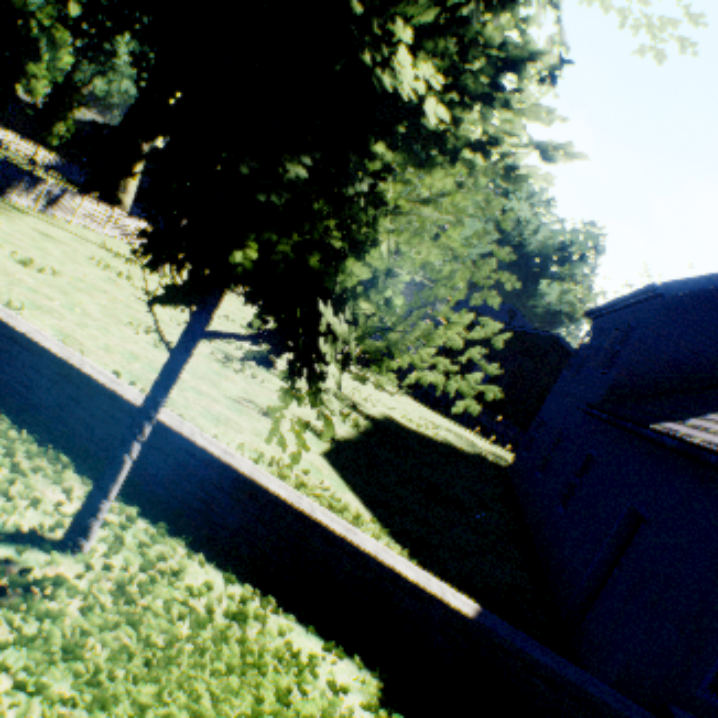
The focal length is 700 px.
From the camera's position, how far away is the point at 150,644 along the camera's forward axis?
200 inches

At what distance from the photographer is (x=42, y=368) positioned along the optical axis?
781 cm

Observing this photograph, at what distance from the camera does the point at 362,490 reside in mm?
12839

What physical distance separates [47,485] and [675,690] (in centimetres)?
756

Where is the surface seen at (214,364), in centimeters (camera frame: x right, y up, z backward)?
(-345, -12, -1645)

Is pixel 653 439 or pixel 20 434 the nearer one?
pixel 20 434

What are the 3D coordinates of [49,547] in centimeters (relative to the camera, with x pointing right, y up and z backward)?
(-247, -149, -549)

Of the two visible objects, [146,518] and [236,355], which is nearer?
[146,518]

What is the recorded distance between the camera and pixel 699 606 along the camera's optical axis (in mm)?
8759

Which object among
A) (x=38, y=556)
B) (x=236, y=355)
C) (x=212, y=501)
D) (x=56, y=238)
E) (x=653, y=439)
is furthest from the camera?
(x=56, y=238)

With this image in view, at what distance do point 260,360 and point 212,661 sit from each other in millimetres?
2299

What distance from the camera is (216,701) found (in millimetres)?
4804

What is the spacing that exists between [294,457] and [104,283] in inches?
586

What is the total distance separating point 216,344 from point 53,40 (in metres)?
64.0

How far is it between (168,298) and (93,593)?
2.47 metres

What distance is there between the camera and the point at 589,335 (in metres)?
27.0

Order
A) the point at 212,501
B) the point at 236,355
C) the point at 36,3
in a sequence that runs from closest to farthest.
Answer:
the point at 212,501 < the point at 236,355 < the point at 36,3

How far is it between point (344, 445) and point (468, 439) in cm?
1642

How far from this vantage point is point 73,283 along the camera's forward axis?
1657 cm

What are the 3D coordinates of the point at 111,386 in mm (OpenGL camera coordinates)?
(-2772, -301, -7680)

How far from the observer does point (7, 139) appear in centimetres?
5215

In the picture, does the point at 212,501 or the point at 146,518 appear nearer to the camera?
the point at 146,518

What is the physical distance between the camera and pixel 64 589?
509cm
